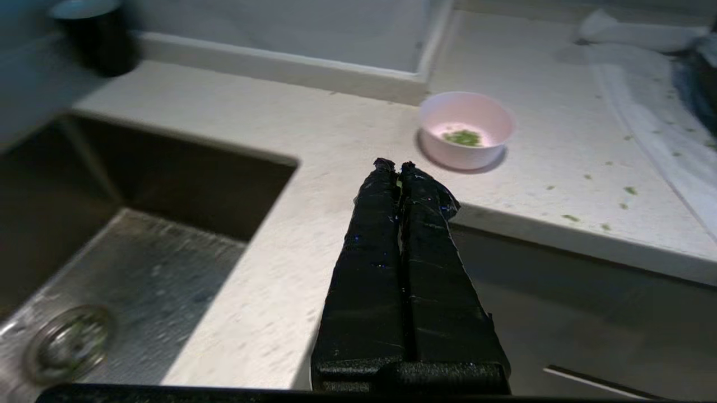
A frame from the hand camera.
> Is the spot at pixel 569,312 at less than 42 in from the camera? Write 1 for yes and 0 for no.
1
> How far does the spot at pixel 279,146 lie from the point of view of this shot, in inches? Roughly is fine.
around 19 in
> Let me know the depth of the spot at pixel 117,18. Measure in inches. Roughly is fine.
around 22 in
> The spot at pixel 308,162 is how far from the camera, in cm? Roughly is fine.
around 46 cm
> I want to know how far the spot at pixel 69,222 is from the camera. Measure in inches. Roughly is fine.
around 23 in
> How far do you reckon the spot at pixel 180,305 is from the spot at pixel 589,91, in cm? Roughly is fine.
around 72 cm
